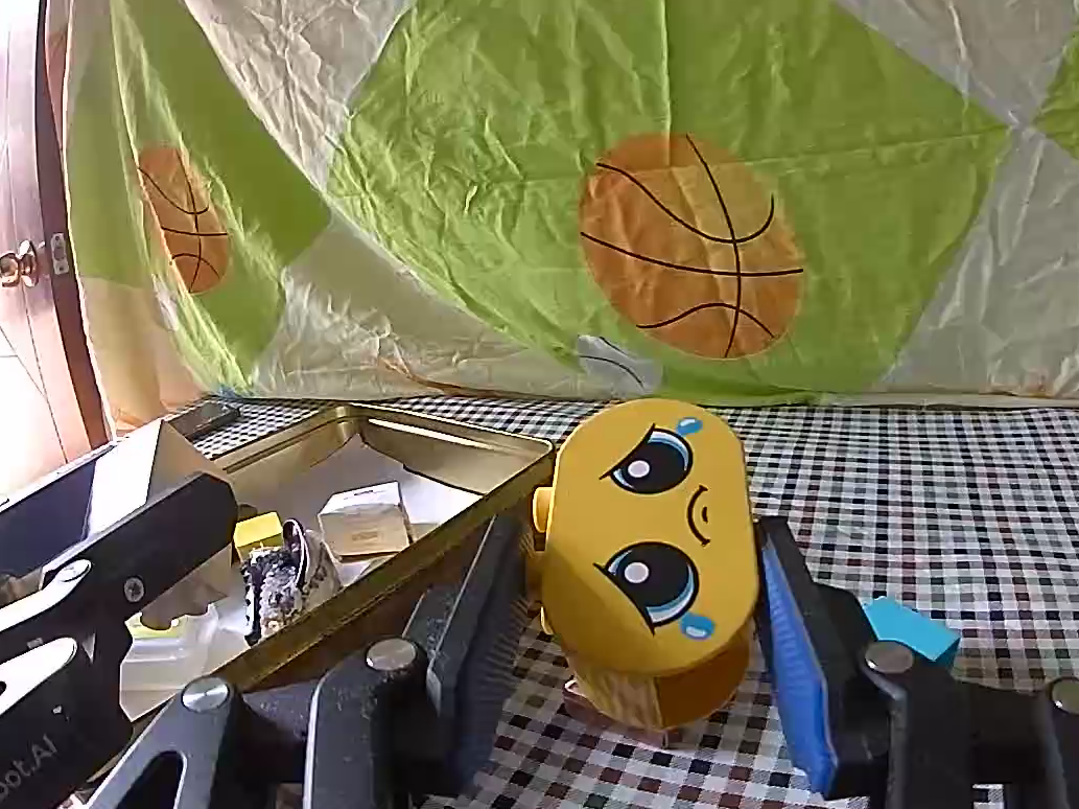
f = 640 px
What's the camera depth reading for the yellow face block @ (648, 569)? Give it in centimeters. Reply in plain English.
The yellow face block @ (648, 569) sits 10.6 cm from the camera.

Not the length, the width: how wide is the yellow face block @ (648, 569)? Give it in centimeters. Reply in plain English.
The yellow face block @ (648, 569) is roughly 3.7 cm across.

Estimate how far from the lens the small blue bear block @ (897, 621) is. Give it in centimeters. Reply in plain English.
The camera is separated from the small blue bear block @ (897, 621) by 20.2 cm.

